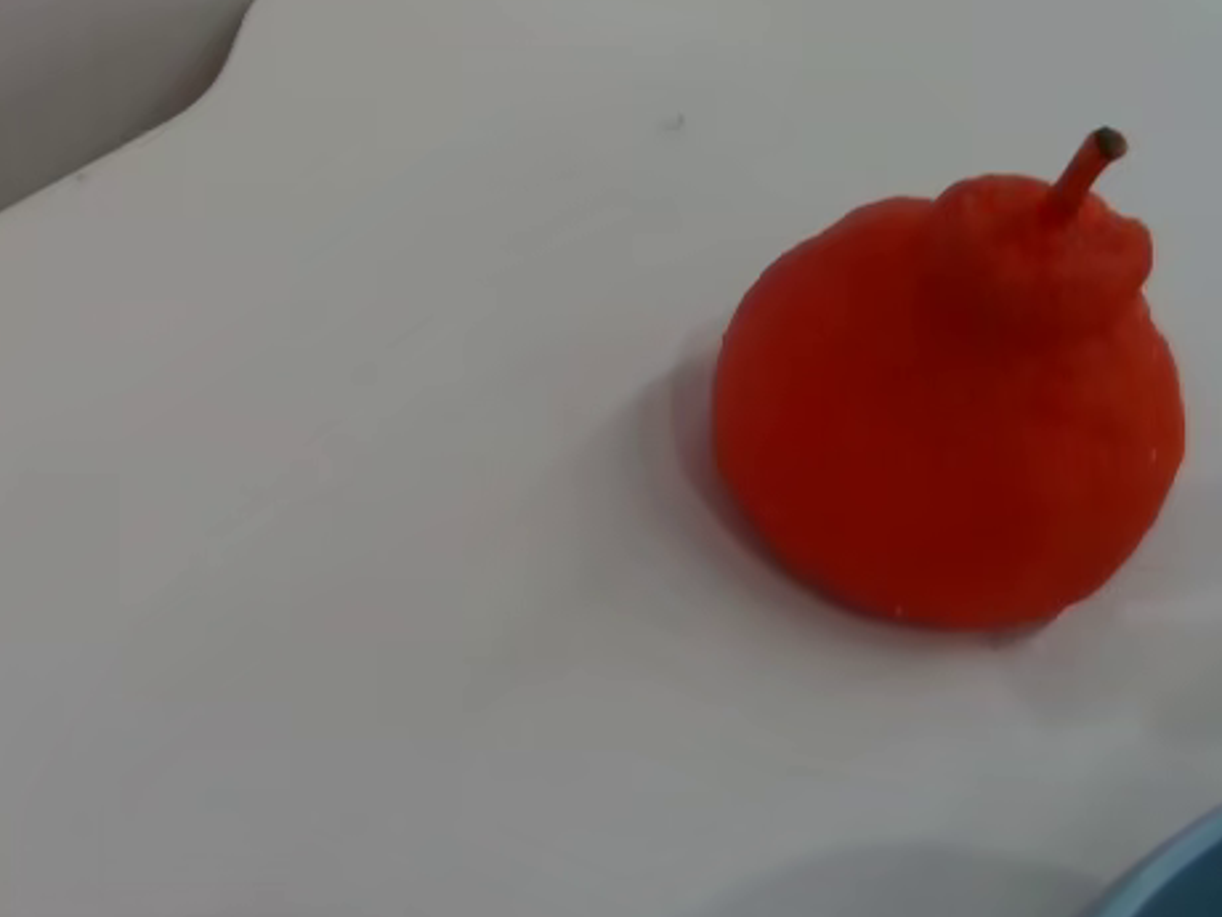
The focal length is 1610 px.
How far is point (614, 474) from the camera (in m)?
0.32
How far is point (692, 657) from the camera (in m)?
0.29
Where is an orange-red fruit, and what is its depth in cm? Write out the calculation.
Location: (952, 405)
Edges: (889, 199), (1013, 628)
Size in the image = sqrt((1013 - 889)^2 + (628 - 199)^2) = 447 px
Physical size ≈ 8.0 cm
Depth = focal length * physical size / size in the image = 1610 * 8.0 / 447 = 28.8 cm
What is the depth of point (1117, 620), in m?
0.31
